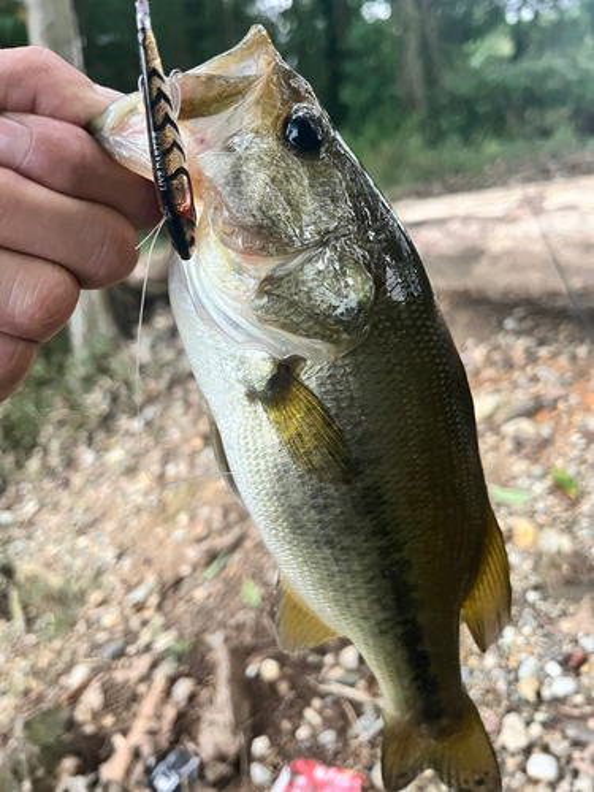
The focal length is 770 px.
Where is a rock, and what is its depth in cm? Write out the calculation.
Location: (48, 726)
Opposite edges: (26, 737), (72, 712)
Span in pixels = sqrt((72 - 26)^2 + (737 - 712)^2) = 52 px
Real span: about 5.0 cm
Depth = focal length * real span / span in pixels = 770 * 5.0 / 52 = 74.0 cm
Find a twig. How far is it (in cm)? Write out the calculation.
Location: (135, 734)
Opposite edges: (108, 781), (167, 678)
Span in pixels = sqrt((167 - 108)^2 + (781 - 678)^2) = 119 px
Real span: about 11.0 cm
Depth = focal length * real span / span in pixels = 770 * 11.0 / 119 = 71.2 cm
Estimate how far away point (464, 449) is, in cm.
44.5
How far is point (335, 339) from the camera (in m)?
0.41
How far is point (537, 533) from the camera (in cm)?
85.7
